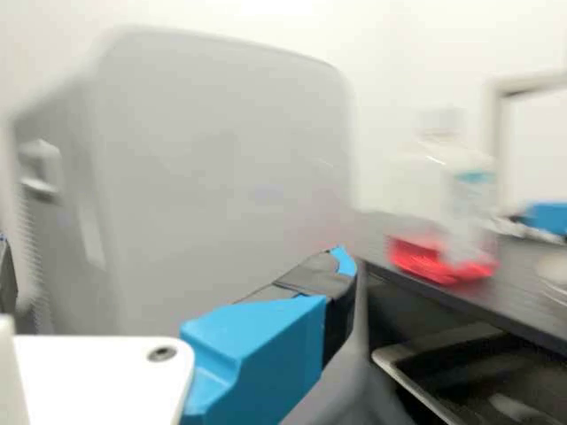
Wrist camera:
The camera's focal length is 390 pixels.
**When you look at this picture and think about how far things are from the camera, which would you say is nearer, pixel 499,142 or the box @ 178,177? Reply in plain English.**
Looks like the box @ 178,177.

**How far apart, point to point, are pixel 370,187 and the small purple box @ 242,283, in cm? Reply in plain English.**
There isn't a small purple box in this view.

